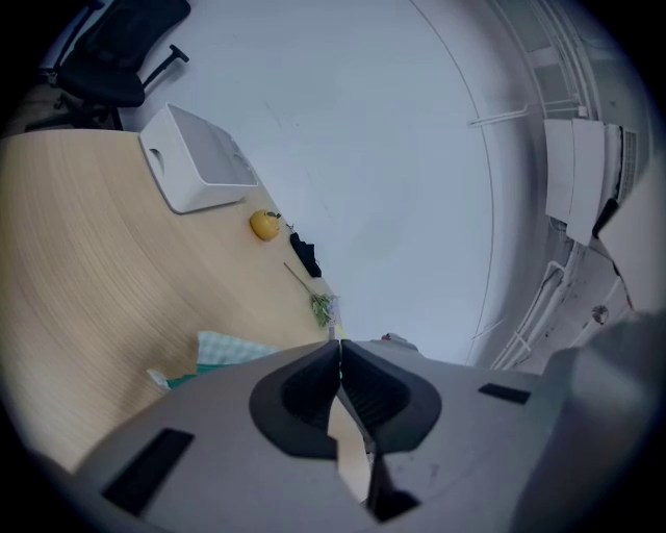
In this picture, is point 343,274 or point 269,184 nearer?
point 269,184

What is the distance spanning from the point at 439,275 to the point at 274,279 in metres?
1.164

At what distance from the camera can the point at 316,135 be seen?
0.598 m

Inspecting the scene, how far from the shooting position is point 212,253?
0.256 metres

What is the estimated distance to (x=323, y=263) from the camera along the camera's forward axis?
921mm

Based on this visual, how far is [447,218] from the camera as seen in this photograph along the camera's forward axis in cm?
86.1

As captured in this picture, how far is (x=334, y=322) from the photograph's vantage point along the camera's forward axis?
0.584 meters

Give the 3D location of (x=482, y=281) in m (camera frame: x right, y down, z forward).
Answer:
(1.428, 0.166, 1.212)

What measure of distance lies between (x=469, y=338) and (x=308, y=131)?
2.970 meters

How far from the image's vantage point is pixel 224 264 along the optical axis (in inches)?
10.84

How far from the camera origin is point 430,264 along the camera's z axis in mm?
1020

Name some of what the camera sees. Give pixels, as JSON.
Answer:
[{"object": "pouch", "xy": [224, 353]}]

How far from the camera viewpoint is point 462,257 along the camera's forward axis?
3.380 feet

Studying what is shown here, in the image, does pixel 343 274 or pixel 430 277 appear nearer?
pixel 343 274

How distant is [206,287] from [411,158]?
0.962m

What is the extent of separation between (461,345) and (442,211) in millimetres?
2194

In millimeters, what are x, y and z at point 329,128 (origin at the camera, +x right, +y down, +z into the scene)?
(-33, -623, 586)

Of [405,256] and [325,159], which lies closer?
[325,159]
